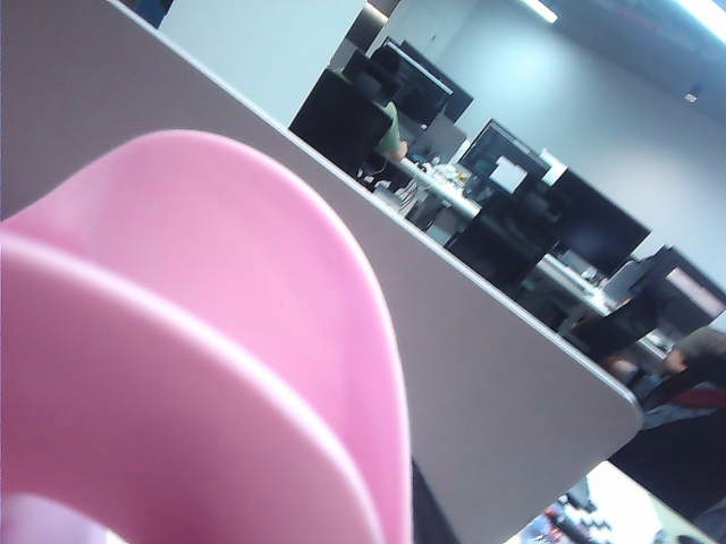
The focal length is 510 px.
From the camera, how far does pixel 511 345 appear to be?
523 millimetres

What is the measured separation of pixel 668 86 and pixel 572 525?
4.82m

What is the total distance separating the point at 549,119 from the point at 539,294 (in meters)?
2.44

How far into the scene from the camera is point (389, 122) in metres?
2.68

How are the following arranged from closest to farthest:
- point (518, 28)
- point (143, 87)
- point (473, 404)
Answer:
1. point (143, 87)
2. point (473, 404)
3. point (518, 28)

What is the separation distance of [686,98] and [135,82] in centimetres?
525.4

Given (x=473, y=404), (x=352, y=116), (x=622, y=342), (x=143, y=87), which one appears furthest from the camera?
(x=622, y=342)

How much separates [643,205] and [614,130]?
0.76 meters

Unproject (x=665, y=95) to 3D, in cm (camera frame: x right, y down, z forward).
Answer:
(265.1, -156.7, 464.3)

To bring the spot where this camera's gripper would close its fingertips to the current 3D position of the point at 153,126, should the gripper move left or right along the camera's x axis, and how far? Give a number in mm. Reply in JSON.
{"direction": "left", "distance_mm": 199}

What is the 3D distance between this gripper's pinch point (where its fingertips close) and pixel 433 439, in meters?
0.52

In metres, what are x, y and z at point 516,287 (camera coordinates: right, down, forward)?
(0.895, 0.103, 3.137)

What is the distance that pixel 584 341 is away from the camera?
3.29 meters

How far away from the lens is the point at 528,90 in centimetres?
522.0

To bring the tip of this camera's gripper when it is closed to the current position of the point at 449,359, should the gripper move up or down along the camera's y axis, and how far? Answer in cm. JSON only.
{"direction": "down", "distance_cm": 5.7}

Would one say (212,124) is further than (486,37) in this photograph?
No

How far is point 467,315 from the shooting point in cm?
51.9

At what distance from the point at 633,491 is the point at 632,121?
169.90 inches

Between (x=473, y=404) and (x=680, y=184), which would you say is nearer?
(x=473, y=404)

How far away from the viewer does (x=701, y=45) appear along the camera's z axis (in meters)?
4.44

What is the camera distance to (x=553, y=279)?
3250 mm

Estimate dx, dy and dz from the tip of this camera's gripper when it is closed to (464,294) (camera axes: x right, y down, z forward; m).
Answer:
(0.103, -0.014, 0.415)

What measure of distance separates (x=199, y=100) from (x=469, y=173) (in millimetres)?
3152

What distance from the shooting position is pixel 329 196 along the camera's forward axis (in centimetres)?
49.6

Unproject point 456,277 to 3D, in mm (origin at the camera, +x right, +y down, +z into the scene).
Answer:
(85, 7, 505)

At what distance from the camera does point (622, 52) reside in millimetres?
4848

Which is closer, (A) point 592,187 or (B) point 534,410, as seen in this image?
(B) point 534,410
